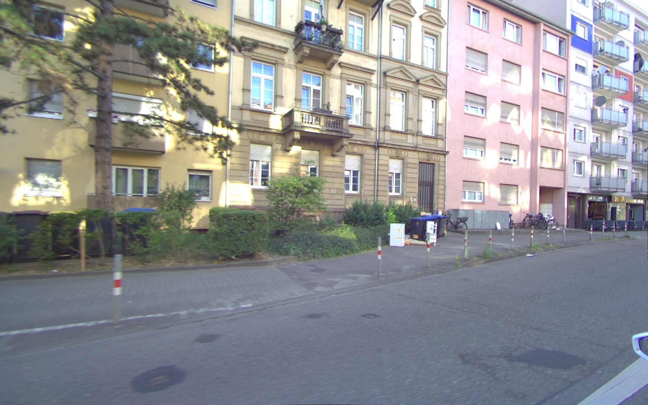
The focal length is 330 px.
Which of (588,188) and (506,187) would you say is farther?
(588,188)

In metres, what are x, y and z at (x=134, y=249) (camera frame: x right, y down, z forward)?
(-4.24, 0.95, 7.34)

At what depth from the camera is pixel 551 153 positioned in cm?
2661

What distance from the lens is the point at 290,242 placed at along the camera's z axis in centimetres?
973

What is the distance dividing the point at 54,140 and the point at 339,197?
40.4ft

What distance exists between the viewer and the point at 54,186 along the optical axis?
1243 centimetres

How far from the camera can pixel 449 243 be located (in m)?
13.7

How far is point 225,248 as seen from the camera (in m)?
8.09

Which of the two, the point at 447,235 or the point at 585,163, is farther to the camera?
the point at 585,163

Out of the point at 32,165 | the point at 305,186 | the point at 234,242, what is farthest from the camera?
the point at 32,165

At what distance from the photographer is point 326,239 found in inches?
426

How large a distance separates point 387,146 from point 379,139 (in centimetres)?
72

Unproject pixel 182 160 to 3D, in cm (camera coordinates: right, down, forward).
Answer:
(-619, -185, 1426)

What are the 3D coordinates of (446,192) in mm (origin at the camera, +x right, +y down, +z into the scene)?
(7805, -775, 21600)

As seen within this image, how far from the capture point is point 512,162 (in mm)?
24647

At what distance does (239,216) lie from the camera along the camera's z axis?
27.3 feet

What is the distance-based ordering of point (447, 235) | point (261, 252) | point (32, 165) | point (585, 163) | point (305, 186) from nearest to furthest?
point (261, 252) → point (305, 186) → point (32, 165) → point (447, 235) → point (585, 163)

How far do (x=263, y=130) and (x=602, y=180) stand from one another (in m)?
30.0

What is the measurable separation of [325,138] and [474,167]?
1150cm

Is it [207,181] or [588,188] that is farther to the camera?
[588,188]

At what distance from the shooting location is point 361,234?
12.4 metres

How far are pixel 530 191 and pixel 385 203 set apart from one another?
577 inches

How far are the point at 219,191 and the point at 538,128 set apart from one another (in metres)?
24.1
